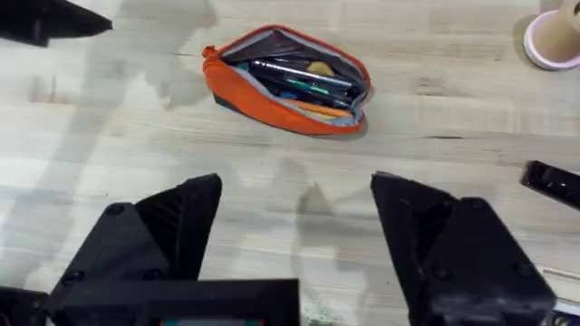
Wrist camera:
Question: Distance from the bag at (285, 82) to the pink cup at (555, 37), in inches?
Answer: ~13.2 inches.

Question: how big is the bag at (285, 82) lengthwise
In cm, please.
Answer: ~21.9 centimeters.

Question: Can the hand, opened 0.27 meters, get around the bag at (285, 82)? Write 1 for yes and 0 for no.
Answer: 1

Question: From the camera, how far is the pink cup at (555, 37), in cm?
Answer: ~40.2 centimeters.

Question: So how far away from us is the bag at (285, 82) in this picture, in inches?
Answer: ~17.8 inches.

